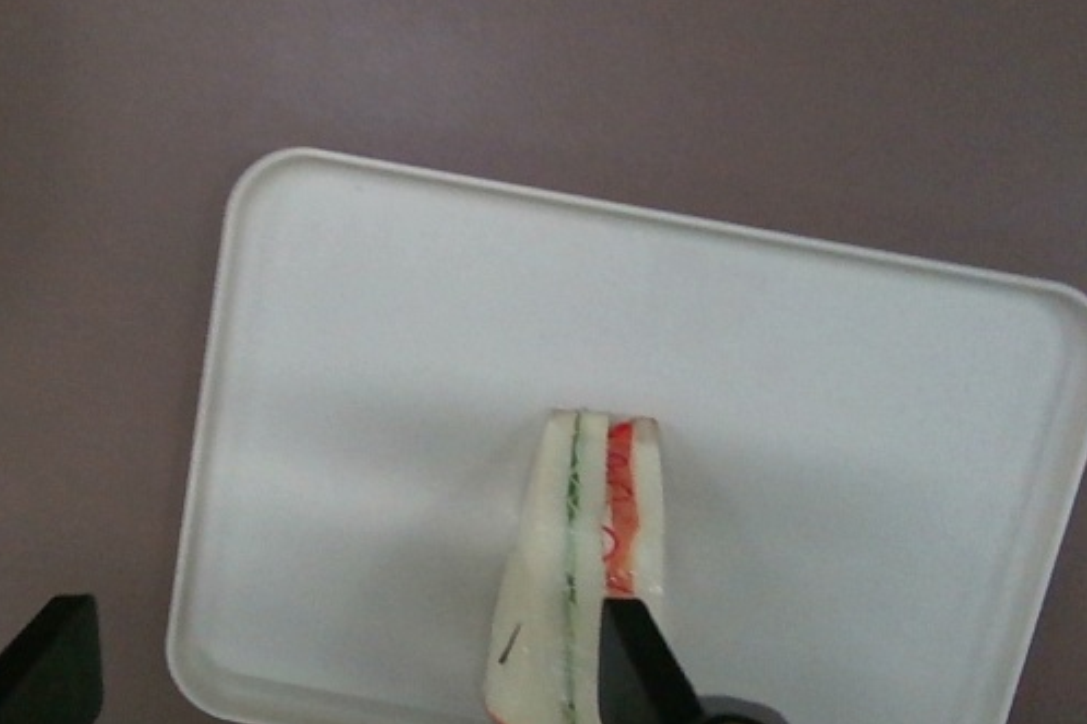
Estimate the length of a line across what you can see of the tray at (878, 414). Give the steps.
Real span ≈ 38.3 cm
Edge pixels: (198, 423), (1048, 576)
Span in pixels = √((1048 − 198)² + (576 − 423)²) = 864 px
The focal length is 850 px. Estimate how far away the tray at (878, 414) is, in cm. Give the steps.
Depth = focal length × real span / span in pixels = 850 × 38.3 / 864 = 37.7 cm
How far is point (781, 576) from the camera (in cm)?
37.8
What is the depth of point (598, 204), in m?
0.357
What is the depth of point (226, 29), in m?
0.362
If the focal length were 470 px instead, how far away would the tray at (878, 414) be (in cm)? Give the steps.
Depth = focal length × real span / span in pixels = 470 × 38.3 / 864 = 20.8 cm
